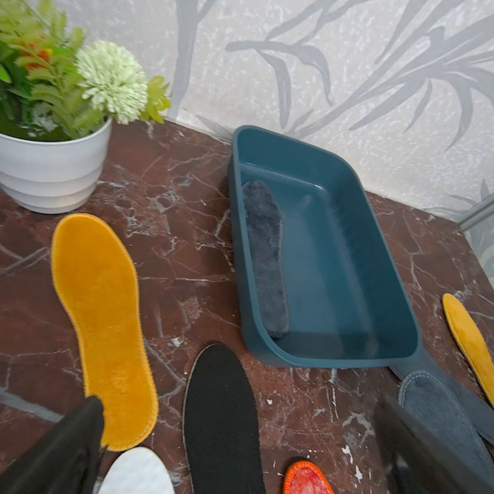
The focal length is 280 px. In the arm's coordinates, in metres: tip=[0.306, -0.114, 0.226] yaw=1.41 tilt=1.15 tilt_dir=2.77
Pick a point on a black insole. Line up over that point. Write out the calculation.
Black insole: pixel (222, 437)
Going straight down, the gripper lands at: (141, 451)
Error right in the picture ~ 0.075 m
Error up in the picture ~ 0.012 m
Picture right, in the arm's axes = (cos(yaw), sin(yaw)) = (cos(1.41), sin(1.41)) = (0.160, 0.987)
Picture up, in the arm's axes = (-sin(yaw), cos(yaw)) = (-0.987, 0.160)
Move = error right * picture right + error up * picture up = 0.075 * (0.160, 0.987) + 0.012 * (-0.987, 0.160) = (0.000, 0.076) m
Goal = tip + move = (0.306, -0.114) + (0.000, 0.076) = (0.306, -0.038) m
Distance to move = sqrt(0.000**2 + 0.076**2) = 0.076 m
Lined up to begin with (within 0.02 m)? 0.076 >= 0.02, so no
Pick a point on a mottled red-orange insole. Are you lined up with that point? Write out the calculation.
Mottled red-orange insole: pixel (306, 488)
Going straight down, the gripper lands at: (141, 451)
Error right in the picture ~ 0.167 m
Error up in the picture ~ -0.027 m
Picture right, in the arm's axes = (cos(yaw), sin(yaw)) = (cos(1.41), sin(1.41)) = (0.160, 0.987)
Picture up, in the arm's axes = (-sin(yaw), cos(yaw)) = (-0.987, 0.160)
Move = error right * picture right + error up * picture up = 0.167 * (0.160, 0.987) + (-0.027) * (-0.987, 0.160) = (0.053, 0.161) m
Goal = tip + move = (0.306, -0.114) + (0.053, 0.161) = (0.359, 0.047) m
Distance to move = sqrt(0.053**2 + 0.161**2) = 0.169 m
Lined up (within 0.02 m)? 0.169 >= 0.02, so no
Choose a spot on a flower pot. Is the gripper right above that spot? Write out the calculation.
Flower pot: pixel (47, 175)
Going straight down, the gripper lands at: (141, 451)
Error right in the picture ~ -0.136 m
Error up in the picture ~ 0.195 m
Picture right, in the arm's axes = (cos(yaw), sin(yaw)) = (cos(1.41), sin(1.41)) = (0.160, 0.987)
Picture up, in the arm's axes = (-sin(yaw), cos(yaw)) = (-0.987, 0.160)
Move = error right * picture right + error up * picture up = -0.136 * (0.160, 0.987) + 0.195 * (-0.987, 0.160) = (-0.214, -0.103) m
Goal = tip + move = (0.306, -0.114) + (-0.214, -0.103) = (0.092, -0.217) m
Distance to move = sqrt((-0.214)**2 + (-0.103)**2) = 0.237 m
Lined up (within 0.02 m)? 0.237 >= 0.02, so no
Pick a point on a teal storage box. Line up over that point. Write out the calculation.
Teal storage box: pixel (354, 322)
Going straight down, the gripper lands at: (141, 451)
Error right in the picture ~ 0.278 m
Error up in the picture ~ 0.155 m
Picture right, in the arm's axes = (cos(yaw), sin(yaw)) = (cos(1.41), sin(1.41)) = (0.160, 0.987)
Picture up, in the arm's axes = (-sin(yaw), cos(yaw)) = (-0.987, 0.160)
Move = error right * picture right + error up * picture up = 0.278 * (0.160, 0.987) + 0.155 * (-0.987, 0.160) = (-0.109, 0.299) m
Goal = tip + move = (0.306, -0.114) + (-0.109, 0.299) = (0.197, 0.185) m
Distance to move = sqrt((-0.109)**2 + 0.299**2) = 0.318 m
Lined up to begin with (within 0.02 m)? 0.318 >= 0.02, so no
